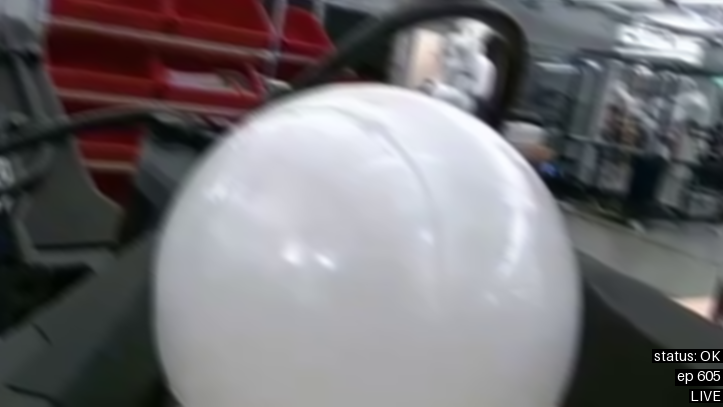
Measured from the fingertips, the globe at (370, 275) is 35 millimeters away.
